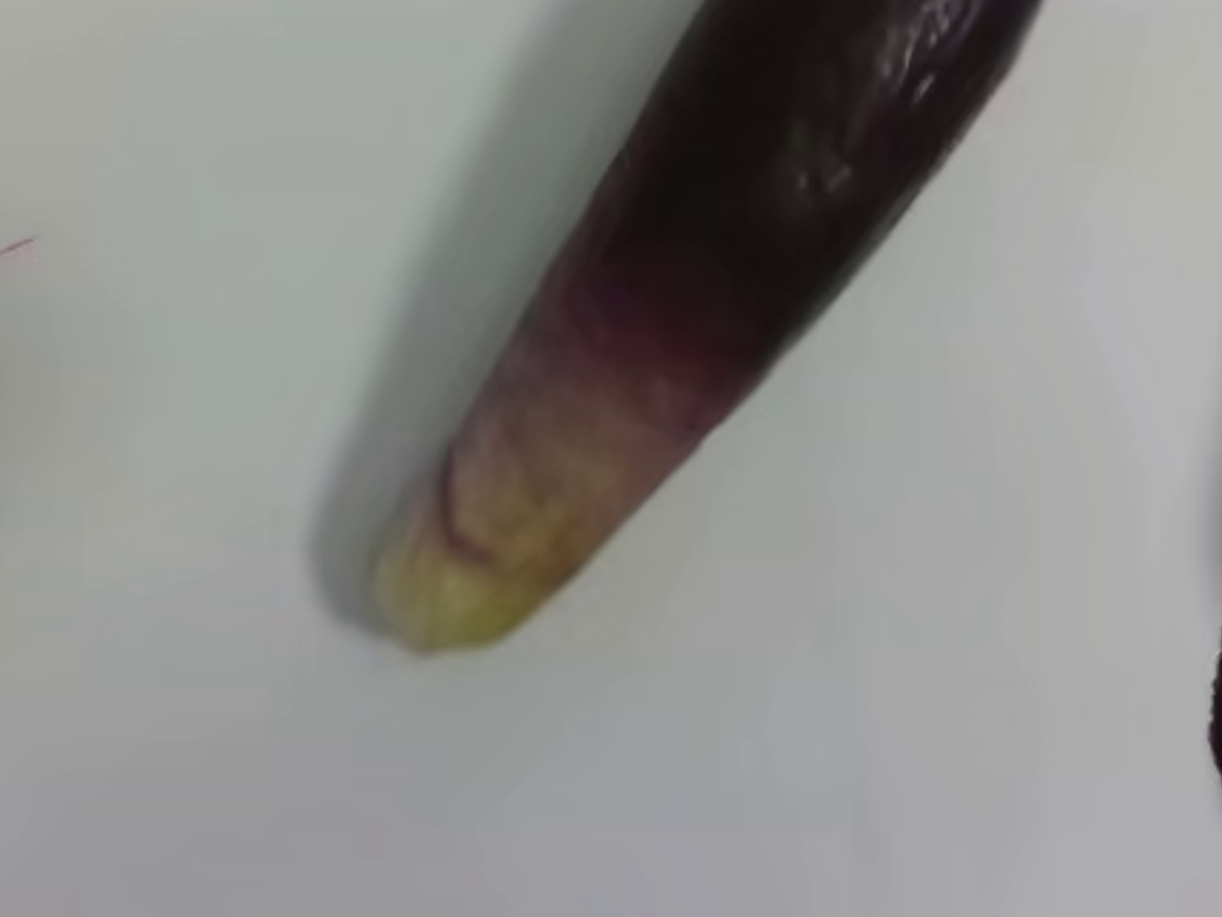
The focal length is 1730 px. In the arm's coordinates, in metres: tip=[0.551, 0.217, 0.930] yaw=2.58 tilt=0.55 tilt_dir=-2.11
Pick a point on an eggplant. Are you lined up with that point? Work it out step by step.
Eggplant: pixel (747, 197)
Where the gripper would land: (499, 560)
Gap right in the image ~ 0.038 m
Gap up in the image ~ 0.051 m
Image right, in the arm's axes = (cos(yaw), sin(yaw)) = (cos(2.58), sin(2.58)) = (-0.846, 0.533)
Image up, in the arm's axes = (-sin(yaw), cos(yaw)) = (-0.533, -0.846)
Move = gap right * image right + gap up * image up = 0.038 * (-0.846, 0.533) + 0.051 * (-0.533, -0.846) = (-0.059, -0.023) m
Target = tip + move = (0.551, 0.217) + (-0.059, -0.023) = (0.492, 0.194) m
Length of the move = sqrt((-0.059)**2 + (-0.023)**2) = 0.063 m
Lined up (within 0.02 m)? 0.063 >= 0.02, so no
